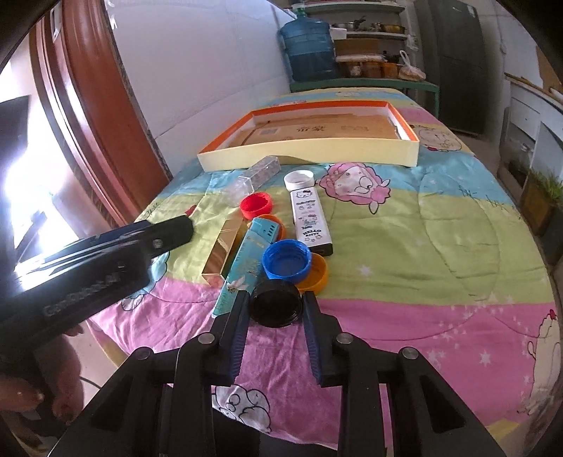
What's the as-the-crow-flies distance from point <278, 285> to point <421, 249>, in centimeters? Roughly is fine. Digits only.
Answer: 11
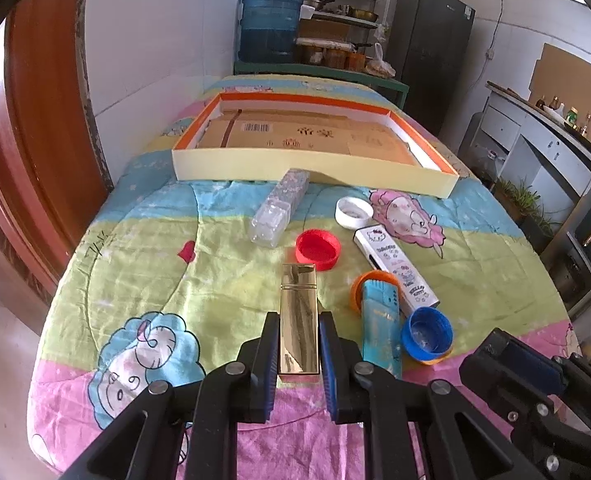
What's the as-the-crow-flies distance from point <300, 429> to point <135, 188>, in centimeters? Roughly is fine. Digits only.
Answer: 25
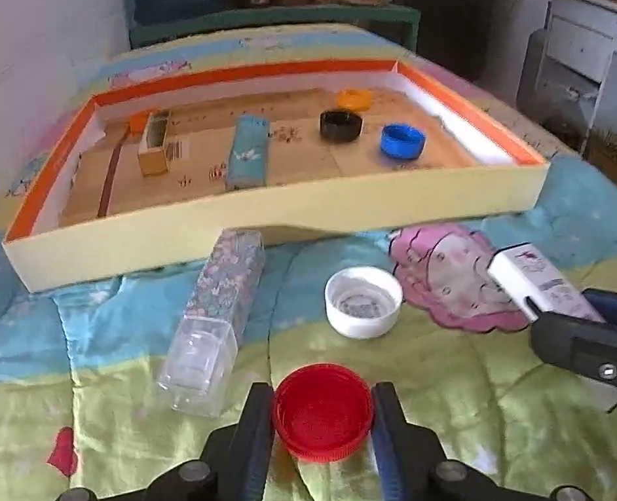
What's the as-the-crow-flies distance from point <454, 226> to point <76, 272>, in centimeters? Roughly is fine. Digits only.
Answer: 19
